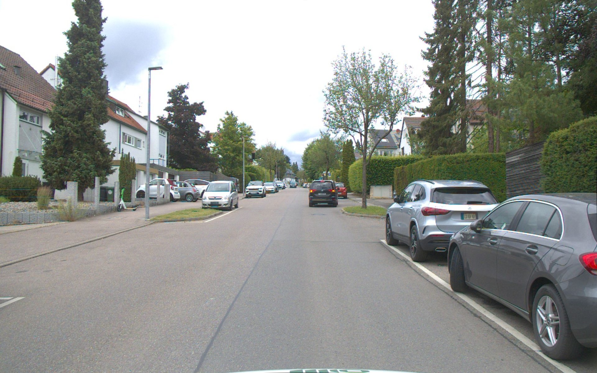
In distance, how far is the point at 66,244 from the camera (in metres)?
13.1

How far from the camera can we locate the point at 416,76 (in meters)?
24.4

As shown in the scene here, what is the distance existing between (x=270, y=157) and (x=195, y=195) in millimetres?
40595

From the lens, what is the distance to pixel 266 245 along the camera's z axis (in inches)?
482

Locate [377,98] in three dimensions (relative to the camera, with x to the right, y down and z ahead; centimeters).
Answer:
(337, -369, 2277)

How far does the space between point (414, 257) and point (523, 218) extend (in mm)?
4747

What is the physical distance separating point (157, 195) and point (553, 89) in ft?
82.0

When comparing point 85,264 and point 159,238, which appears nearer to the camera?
point 85,264

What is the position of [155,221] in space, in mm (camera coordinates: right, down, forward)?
(-5895, 1446, 19941)

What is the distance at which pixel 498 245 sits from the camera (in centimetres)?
595

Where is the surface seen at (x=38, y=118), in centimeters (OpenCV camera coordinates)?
(-1569, -368, 2971)

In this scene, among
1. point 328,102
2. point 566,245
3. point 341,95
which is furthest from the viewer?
point 328,102

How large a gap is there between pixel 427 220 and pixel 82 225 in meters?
13.5

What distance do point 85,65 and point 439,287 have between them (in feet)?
73.6

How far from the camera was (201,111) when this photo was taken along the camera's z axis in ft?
216

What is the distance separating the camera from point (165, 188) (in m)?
34.6

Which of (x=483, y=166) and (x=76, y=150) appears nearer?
(x=483, y=166)

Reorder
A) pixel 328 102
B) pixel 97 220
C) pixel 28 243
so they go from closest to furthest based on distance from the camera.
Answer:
pixel 28 243 → pixel 97 220 → pixel 328 102

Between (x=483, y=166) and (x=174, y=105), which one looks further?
(x=174, y=105)

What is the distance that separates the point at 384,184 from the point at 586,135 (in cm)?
3662

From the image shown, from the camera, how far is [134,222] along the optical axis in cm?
1926

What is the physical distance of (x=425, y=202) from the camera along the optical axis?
9.95 m

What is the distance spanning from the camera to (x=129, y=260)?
1030cm
